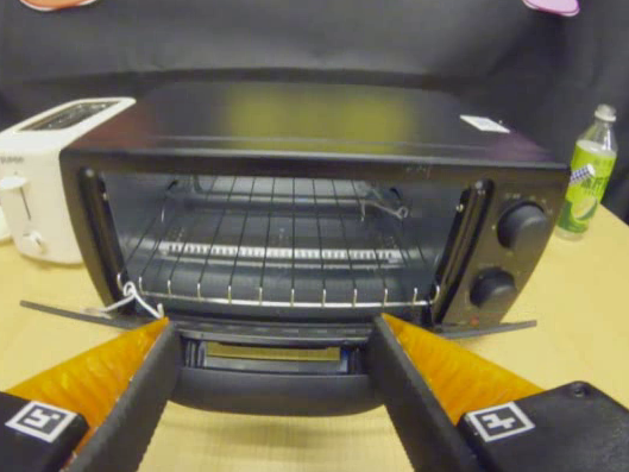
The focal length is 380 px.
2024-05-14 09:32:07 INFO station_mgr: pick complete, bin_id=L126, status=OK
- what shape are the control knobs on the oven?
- They're round.
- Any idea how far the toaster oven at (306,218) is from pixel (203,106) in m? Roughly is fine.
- 0.17 m
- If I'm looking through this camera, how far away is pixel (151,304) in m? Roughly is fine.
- 0.28 m
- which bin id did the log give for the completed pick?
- The bin id was L126.
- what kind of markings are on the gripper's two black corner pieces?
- black and white square tags
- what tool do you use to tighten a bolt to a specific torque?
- a torque wrench
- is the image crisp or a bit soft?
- It's a bit soft, with fine details blurred.
